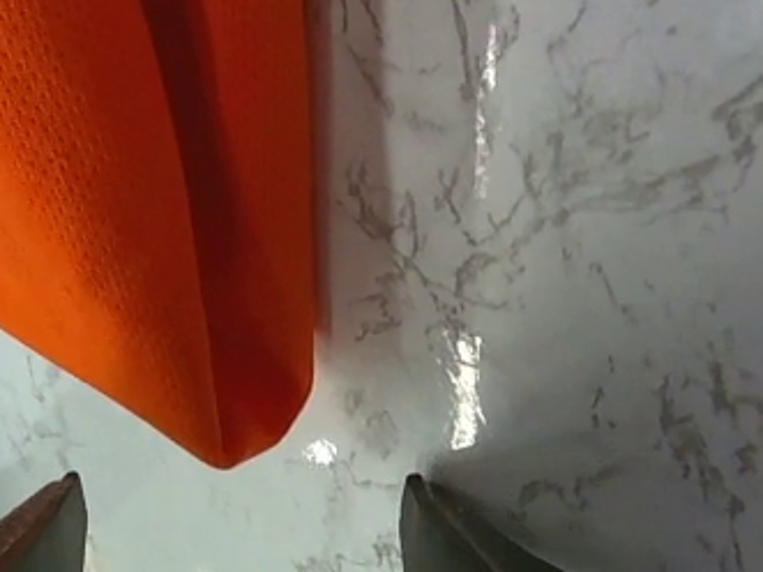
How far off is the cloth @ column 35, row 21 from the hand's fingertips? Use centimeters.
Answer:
8.2 cm
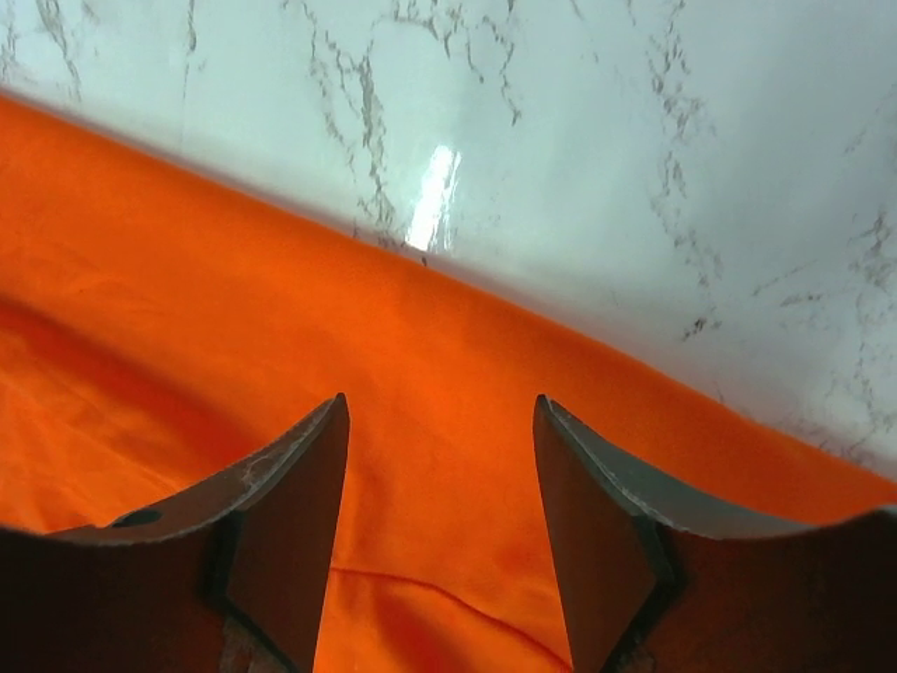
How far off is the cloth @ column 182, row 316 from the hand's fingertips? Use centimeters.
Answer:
14.9 cm
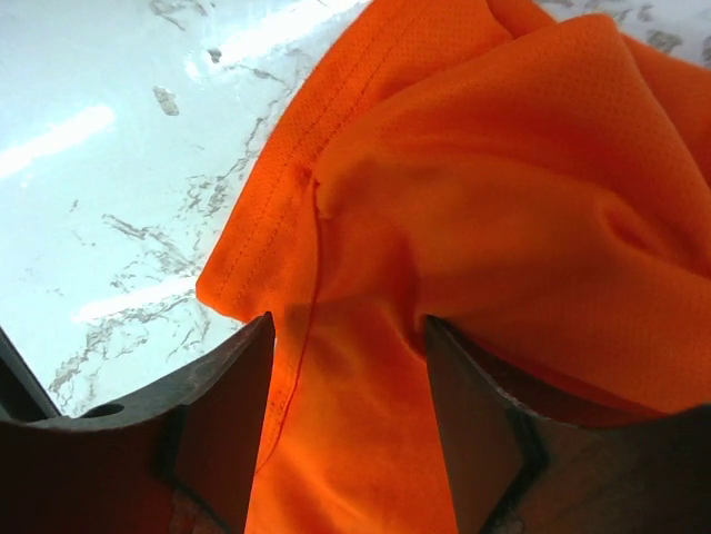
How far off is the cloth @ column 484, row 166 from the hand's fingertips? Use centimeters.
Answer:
7.0 cm
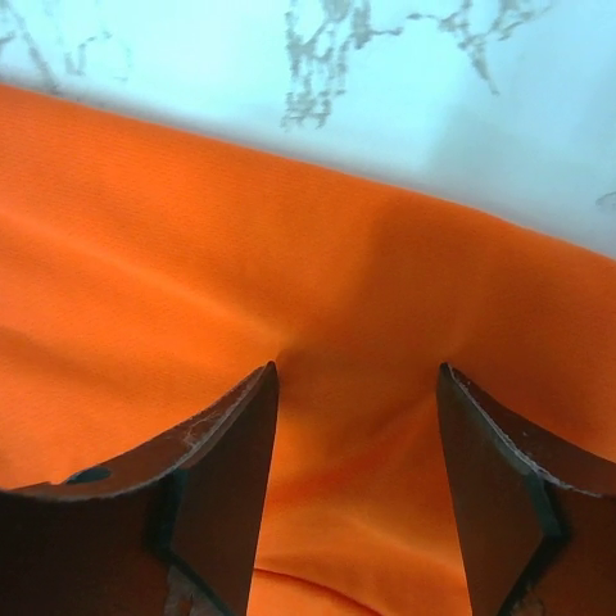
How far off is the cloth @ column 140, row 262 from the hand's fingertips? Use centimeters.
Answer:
7.2 cm
